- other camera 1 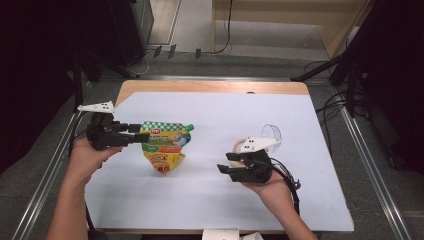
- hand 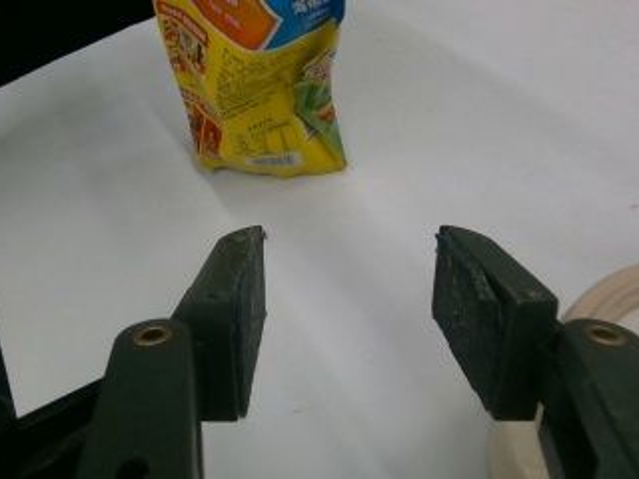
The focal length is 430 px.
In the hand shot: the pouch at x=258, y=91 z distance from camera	20.3 cm
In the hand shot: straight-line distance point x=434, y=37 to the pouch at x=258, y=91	18.7 cm
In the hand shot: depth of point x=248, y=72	18.9 cm
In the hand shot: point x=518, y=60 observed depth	29.3 cm
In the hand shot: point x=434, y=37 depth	32.5 cm
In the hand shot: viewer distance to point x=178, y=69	22.9 cm
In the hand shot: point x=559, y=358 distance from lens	7.0 cm
